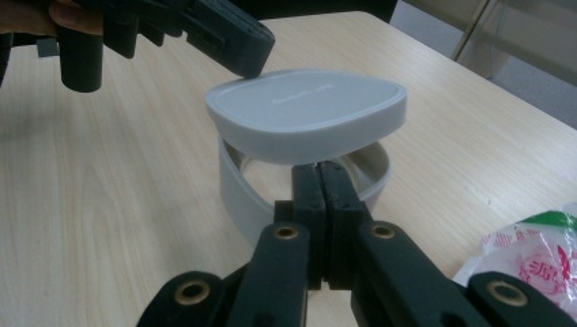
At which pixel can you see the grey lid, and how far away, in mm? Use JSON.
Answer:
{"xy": [306, 113], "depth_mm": 132}

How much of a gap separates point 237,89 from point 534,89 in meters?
2.40

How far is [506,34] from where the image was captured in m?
1.37

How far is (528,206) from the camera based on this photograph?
0.907ft

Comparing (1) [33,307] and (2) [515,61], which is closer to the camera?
(1) [33,307]

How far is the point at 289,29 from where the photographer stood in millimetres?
482

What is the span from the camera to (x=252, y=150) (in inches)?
5.05

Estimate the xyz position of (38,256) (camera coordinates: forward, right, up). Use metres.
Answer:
(0.190, -0.162, -0.061)

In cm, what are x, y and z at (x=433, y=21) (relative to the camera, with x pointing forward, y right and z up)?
(209.6, 103.6, 101.4)

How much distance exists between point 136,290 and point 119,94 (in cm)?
21.9

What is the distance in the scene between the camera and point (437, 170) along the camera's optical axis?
294 millimetres

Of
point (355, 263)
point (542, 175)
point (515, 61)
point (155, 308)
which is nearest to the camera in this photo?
point (155, 308)

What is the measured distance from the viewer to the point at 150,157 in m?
0.26

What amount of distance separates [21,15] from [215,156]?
154 mm

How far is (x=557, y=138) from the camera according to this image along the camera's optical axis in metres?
0.36

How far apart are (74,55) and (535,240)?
301 millimetres

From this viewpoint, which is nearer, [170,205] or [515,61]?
[170,205]

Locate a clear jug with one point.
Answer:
(241, 196)

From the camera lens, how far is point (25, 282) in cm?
17.9
